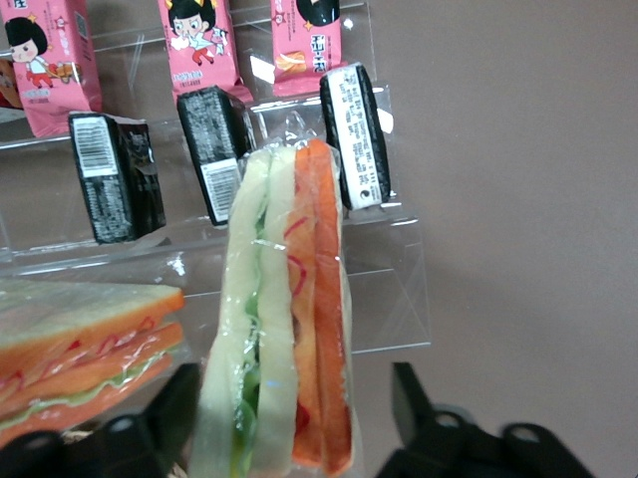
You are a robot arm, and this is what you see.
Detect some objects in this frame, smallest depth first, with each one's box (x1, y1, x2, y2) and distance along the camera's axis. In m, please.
1. wrapped sandwich: [188, 139, 353, 478], 0.128 m
2. wrapped sandwich: [0, 279, 183, 447], 0.160 m
3. black snack package: [320, 64, 391, 210], 0.203 m
4. black snack package: [177, 87, 251, 226], 0.207 m
5. black snack package: [69, 113, 165, 244], 0.212 m
6. pink snack package: [271, 0, 342, 97], 0.269 m
7. pink snack package: [159, 0, 252, 103], 0.272 m
8. pink snack package: [0, 0, 102, 137], 0.274 m
9. clear acrylic display rack: [0, 1, 430, 358], 0.367 m

